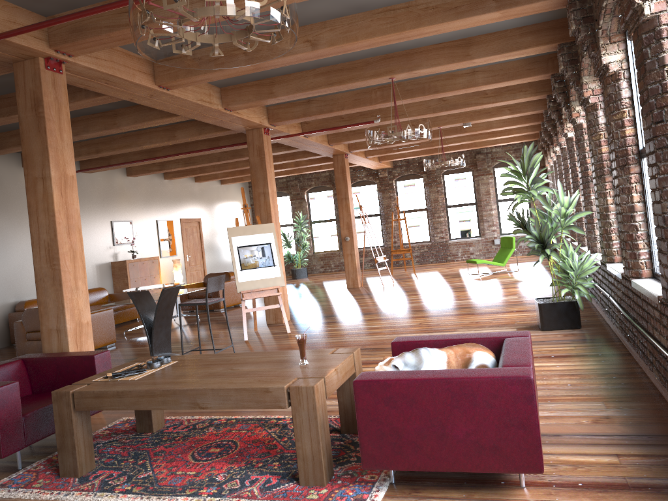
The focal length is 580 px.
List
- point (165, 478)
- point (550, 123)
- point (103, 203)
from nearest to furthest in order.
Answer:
point (165, 478), point (550, 123), point (103, 203)

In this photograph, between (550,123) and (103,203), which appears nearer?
(550,123)

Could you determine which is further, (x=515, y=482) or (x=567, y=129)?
(x=567, y=129)

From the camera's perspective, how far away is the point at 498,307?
8.30 metres

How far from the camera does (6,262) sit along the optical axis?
32.8 ft

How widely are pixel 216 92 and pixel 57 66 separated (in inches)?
104

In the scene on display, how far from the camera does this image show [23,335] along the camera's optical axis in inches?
321

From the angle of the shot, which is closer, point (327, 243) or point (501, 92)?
point (501, 92)

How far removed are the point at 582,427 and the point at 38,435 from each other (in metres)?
3.53

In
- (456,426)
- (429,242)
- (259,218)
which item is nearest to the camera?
(456,426)

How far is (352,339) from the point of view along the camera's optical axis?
23.3 ft

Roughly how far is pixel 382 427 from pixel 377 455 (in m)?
0.14

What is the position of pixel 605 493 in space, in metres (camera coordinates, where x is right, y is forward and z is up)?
(1.26, 2.68, -1.25)

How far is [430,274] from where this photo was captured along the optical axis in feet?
47.8

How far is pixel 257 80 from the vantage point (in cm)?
746

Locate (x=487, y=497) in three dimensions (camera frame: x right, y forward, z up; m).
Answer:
(0.74, 2.77, -1.31)

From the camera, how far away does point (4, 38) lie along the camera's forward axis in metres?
4.22

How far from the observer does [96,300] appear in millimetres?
11466

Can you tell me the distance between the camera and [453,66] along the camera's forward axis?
679 centimetres

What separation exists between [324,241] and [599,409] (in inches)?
594

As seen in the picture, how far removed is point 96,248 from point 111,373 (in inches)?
357

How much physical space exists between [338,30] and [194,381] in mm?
3629

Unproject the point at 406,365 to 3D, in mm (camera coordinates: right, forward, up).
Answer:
(406, 3227, -792)
